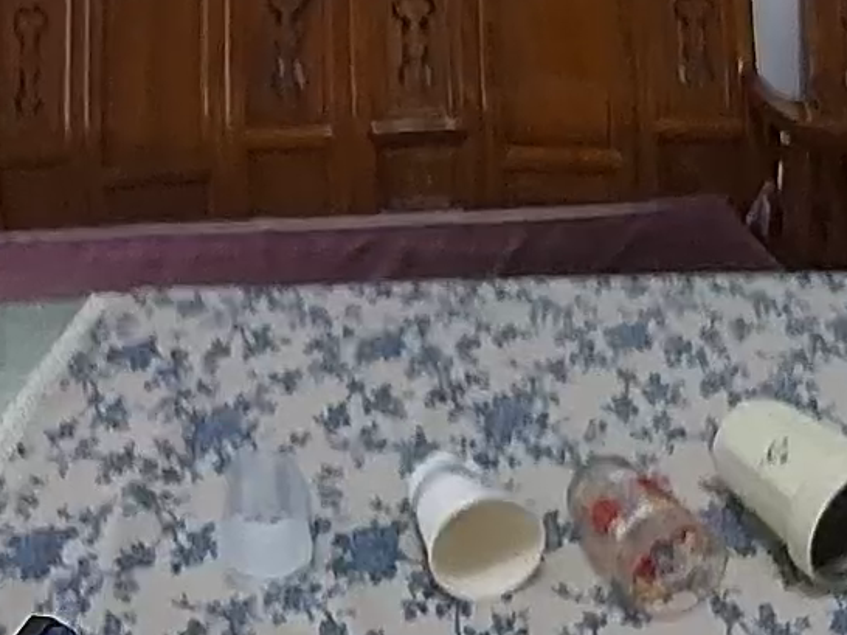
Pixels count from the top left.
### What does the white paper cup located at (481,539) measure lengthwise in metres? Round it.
0.09 meters

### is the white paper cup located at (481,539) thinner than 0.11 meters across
yes

